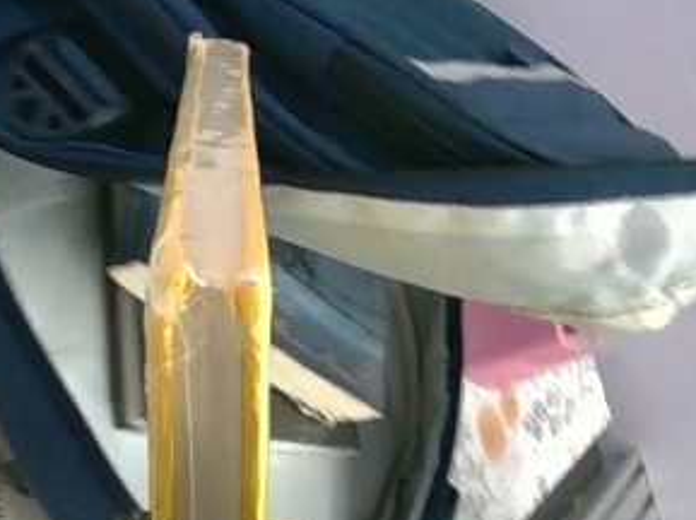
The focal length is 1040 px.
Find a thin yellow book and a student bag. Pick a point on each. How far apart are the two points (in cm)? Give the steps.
Thin yellow book: at (208, 304), depth ≈ 10.3 cm
Student bag: at (331, 44), depth ≈ 27.9 cm
Difference in the image plane ≈ 9.4 cm
Depth difference = 27.9 − 10.3 = 17.6 cm
Distance = √(difference in the image plane² + depth difference²) = √(9.4² + 17.6²) = 20.0 cm
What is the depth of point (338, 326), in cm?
44.5
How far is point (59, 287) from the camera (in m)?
0.365
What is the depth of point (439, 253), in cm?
27.6
